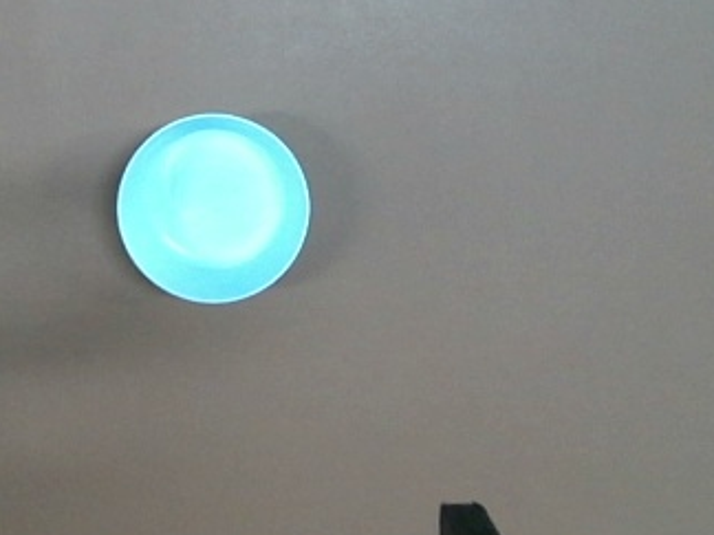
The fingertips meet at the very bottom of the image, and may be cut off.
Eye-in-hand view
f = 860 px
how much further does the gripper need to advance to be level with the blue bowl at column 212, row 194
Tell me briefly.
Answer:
41.6 cm from the fingertips.
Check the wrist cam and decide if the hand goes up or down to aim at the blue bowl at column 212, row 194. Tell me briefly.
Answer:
Up, in the image.
